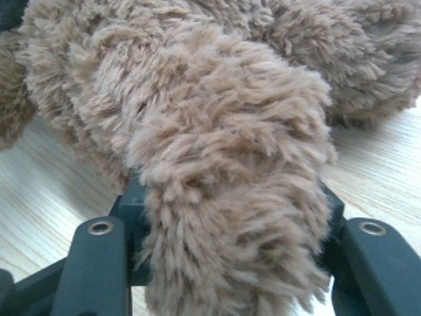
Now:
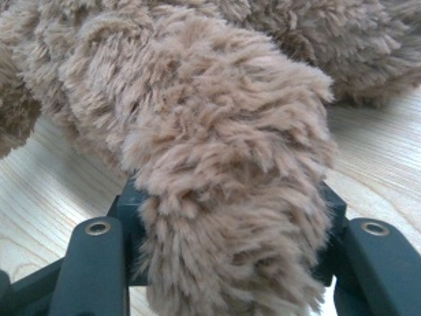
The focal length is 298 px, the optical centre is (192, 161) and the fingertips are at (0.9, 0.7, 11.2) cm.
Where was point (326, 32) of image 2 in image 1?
[317, 59]
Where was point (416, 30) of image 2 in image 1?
[398, 59]
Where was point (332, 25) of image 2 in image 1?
[323, 53]
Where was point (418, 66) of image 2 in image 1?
[402, 91]
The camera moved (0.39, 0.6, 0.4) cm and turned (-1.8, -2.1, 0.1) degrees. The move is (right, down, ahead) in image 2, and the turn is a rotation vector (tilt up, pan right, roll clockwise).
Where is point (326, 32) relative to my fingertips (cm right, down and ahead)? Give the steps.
Same point in image 1: (317, 59)
Lens distortion: small, but the parallax is too slight for a reliable depth
Depth by eye ≈ 14.7 cm
Right of the camera = (x - centre x) × depth / focal length = (326 - 192) × 14.7 / 298 = 6.6 cm
Down from the camera = (y - centre y) × depth / focal length = (32 - 161) × 14.7 / 298 = -6.4 cm
Offset = (right, down, depth) - fingertips = (6.6, -6.4, 14.7) - (0.9, 0.7, 11.2) = (5.7, -7.1, 3.5) cm
Between the fingers? no
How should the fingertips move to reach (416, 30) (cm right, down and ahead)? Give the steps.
Same point in image 1: (398, 59)
Lens distortion: small
With the camera's turn undone = (398, 59) rotated by (1.8, 2.1, -0.1) degrees = (417, 45)
Disparity in y = 45 - 30 = 15 px
Pixels from centre = 45 - 161 = -116 px
Depth = (focal length × move down - pixels from centre × move ahead) / disparity = (298 × 0.6 - (-116) × 0.4) / 15 = (178.8 - (-46.4)) / 15 = 225.2 / 15 = 15.0 cm
Right of the camera = (x - centre x) × depth / focal length = (416 - 192) × 15.0 / 298 = 11.3 cm
Down from the camera = (y - centre y) × depth / focal length = (30 - 161) × 15.0 / 298 = -6.6 cm
Offset = (right, down, depth) - fingertips = (11.3, -6.6, 15.0) - (0.9, 0.7, 11.2) = (10.4, -7.3, 3.8) cm
Between the fingers? no
